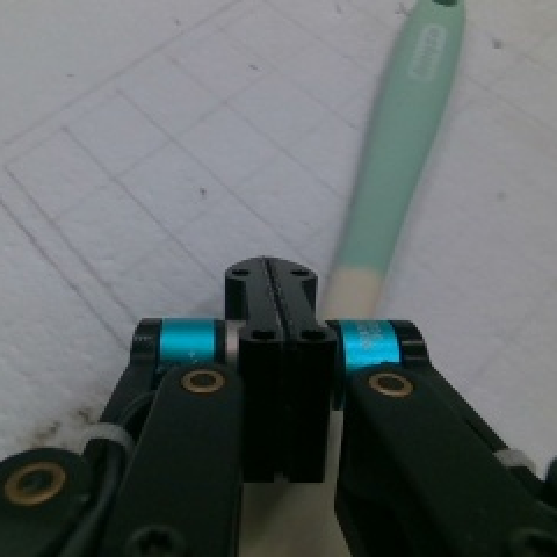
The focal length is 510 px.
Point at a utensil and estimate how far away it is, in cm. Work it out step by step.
Position in the image: (402, 152)
Opposite edges: (362, 149), (422, 167)
Size in pixels = √((422 − 362)² + (167 − 149)²) = 63 px
Physical size ≈ 1.6 cm
Distance from the camera = focal length × physical size ÷ size in pixels = 510 × 1.6 ÷ 63 = 13.0 cm
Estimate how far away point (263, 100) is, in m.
0.145
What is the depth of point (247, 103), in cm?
14.5
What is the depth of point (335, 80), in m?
0.148
